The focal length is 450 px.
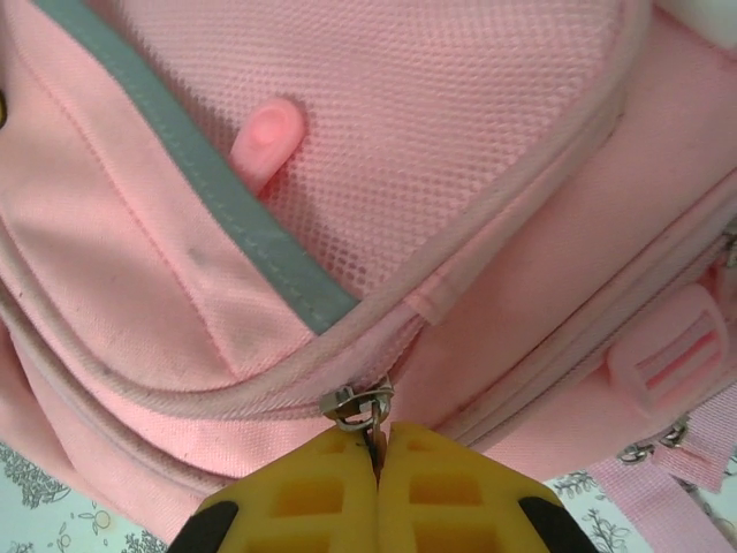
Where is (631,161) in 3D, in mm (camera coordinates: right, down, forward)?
(55, -24, 94)

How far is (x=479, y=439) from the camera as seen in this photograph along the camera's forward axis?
0.347ft

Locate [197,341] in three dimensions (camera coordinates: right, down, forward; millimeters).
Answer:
(-38, 14, 96)

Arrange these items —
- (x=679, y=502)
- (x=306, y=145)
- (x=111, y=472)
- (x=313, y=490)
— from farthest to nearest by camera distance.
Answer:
(x=679, y=502)
(x=111, y=472)
(x=306, y=145)
(x=313, y=490)

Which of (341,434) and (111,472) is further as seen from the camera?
(111,472)

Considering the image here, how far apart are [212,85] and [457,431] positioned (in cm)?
9.7

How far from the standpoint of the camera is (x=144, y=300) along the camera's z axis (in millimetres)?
103

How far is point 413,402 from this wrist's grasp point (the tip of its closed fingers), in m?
0.014

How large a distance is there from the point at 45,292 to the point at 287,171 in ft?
0.238

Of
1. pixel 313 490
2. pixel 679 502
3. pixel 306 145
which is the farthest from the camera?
pixel 679 502

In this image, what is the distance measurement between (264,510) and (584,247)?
8.0 centimetres

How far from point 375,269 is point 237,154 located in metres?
0.039

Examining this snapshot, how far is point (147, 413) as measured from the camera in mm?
106

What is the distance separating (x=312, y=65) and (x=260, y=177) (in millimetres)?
27

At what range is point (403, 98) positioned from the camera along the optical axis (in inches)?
3.52

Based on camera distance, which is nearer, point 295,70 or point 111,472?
point 295,70

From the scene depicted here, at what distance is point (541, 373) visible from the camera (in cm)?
10.2

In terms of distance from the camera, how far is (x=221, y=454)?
103 mm

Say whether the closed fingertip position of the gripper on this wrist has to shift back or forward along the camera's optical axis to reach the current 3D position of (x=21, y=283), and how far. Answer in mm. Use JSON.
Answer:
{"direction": "forward", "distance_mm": 20}

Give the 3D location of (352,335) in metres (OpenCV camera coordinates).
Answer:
(-0.003, 0.011, 0.081)

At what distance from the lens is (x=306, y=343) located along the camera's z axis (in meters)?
0.084

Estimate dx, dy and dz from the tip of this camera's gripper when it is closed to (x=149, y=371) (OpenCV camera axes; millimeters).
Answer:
(-50, -15, 4)

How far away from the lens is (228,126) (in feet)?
0.329

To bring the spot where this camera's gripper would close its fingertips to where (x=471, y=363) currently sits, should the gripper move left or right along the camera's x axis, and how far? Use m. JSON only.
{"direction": "right", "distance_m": 0.021}

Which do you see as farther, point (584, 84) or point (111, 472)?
point (111, 472)

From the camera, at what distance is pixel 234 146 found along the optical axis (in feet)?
0.315
